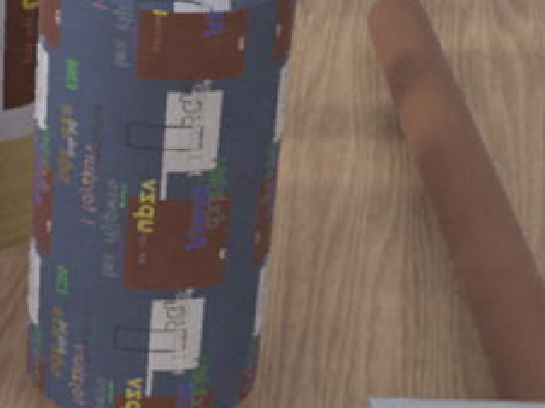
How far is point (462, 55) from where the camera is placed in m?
0.774

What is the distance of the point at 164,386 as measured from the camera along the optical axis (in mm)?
502

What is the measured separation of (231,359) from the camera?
510 mm

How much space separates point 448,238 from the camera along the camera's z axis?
0.603 meters

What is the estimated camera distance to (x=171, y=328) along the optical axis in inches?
19.43

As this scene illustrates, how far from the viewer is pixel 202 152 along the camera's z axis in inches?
18.52

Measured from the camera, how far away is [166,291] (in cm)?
48.8

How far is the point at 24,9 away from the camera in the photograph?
561mm

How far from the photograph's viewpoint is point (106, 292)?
0.489m
